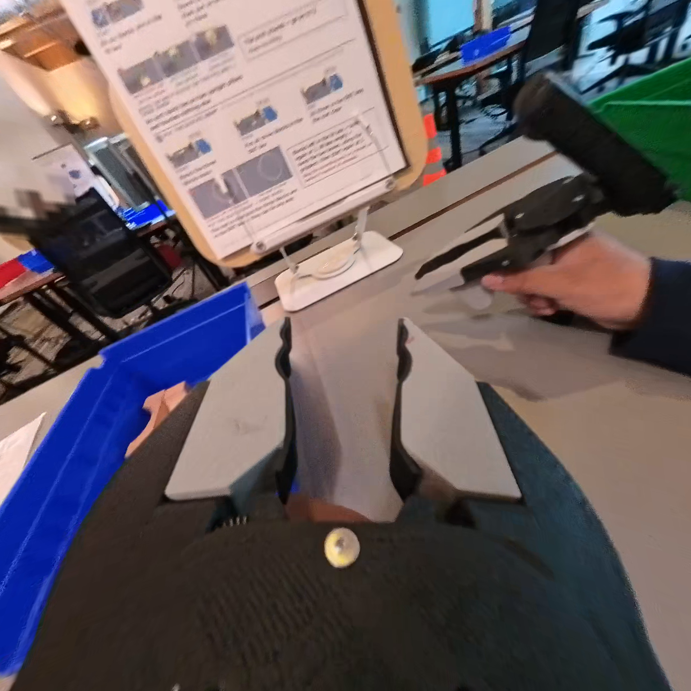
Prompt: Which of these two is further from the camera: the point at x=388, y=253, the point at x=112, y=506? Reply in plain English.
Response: It would be the point at x=388, y=253.

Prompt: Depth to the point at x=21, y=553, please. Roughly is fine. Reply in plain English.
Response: The depth is 21 cm.

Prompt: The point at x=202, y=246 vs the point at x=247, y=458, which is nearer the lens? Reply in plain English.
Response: The point at x=247, y=458 is closer to the camera.

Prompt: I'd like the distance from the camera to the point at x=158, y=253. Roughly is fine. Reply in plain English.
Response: Somewhere near 205 cm.

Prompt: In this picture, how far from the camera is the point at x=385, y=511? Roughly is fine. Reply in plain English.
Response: It's 22 cm away.

